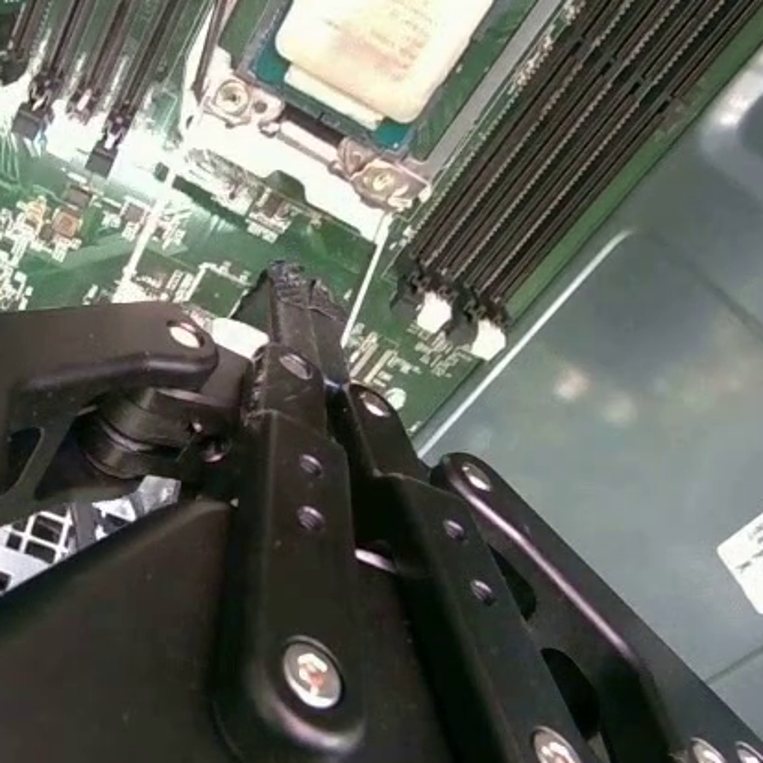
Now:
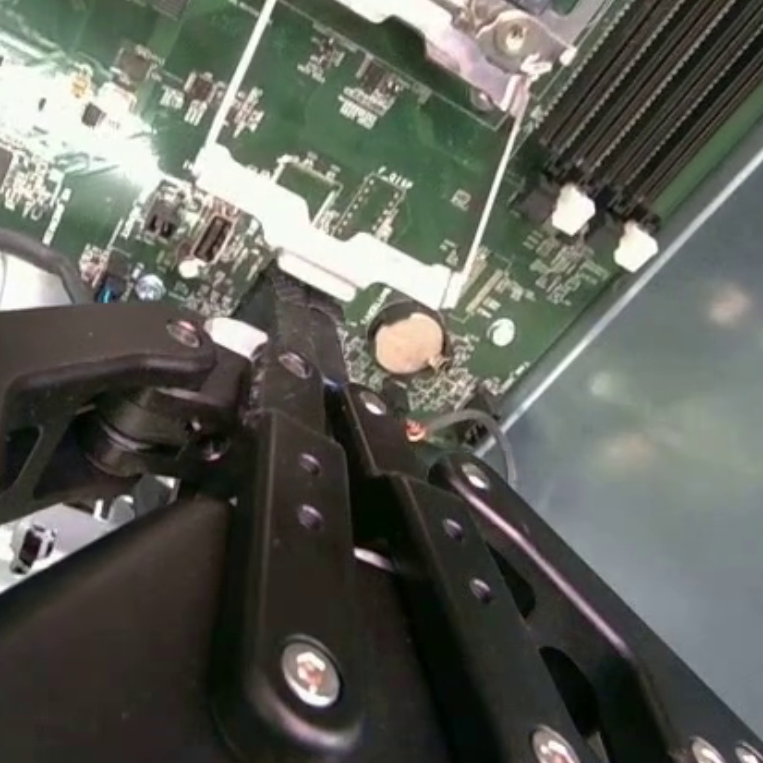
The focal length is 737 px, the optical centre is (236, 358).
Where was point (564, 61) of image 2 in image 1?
[423, 197]
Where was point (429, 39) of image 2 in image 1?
[309, 186]
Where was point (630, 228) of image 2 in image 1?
[484, 326]
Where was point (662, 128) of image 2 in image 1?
[509, 245]
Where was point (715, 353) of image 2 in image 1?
[569, 420]
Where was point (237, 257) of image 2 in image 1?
hidden
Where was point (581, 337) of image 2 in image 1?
[459, 404]
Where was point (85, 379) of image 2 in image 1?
on the gripper
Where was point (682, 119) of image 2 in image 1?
[526, 237]
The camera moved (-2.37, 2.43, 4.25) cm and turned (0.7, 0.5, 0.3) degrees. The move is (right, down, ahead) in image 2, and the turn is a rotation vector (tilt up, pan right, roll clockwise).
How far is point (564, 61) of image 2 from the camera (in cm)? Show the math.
In image 1: (423, 197)
Lens distortion: small
With the camera's turn undone = (423, 197) rotated by (-0.7, -0.5, -0.3) degrees = (415, 206)
Shift in x = 415 - 564 = -149 px
Pixels from centre = 415 - 236 = 179 px
Depth = (focal length × move right - pixels from centre × move ahead) / shift = (737 × (-2.37) - 179 × 4.25) / (-149) = (-1746.69 - 760.75) / (-149) = -2507.44 / (-149) = 16.8 cm
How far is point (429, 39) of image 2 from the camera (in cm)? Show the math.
In image 1: (309, 186)
Lens distortion: small
With the camera's turn undone = (309, 186) rotated by (-0.7, -0.5, -0.3) degrees = (301, 195)
Shift in y = 195 - 39 = 156 px
Pixels from centre = 195 - 358 = -163 px
Depth = (focal length × move down - pixels from centre × move ahead) / shift = (737 × 2.43 - (-163) × 4.25) / 156 = (1790.91 - (-692.75)) / 156 = 2483.66 / 156 = 15.9 cm
